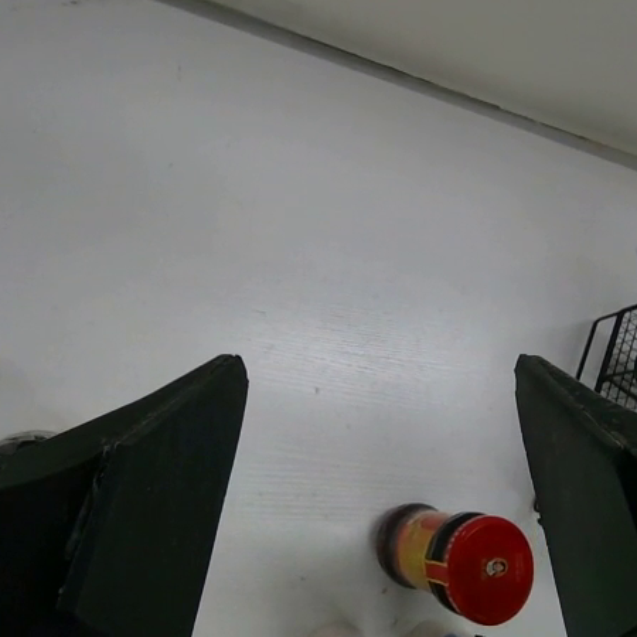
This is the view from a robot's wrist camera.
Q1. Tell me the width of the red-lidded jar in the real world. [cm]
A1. Somewhere near 5.9 centimetres.

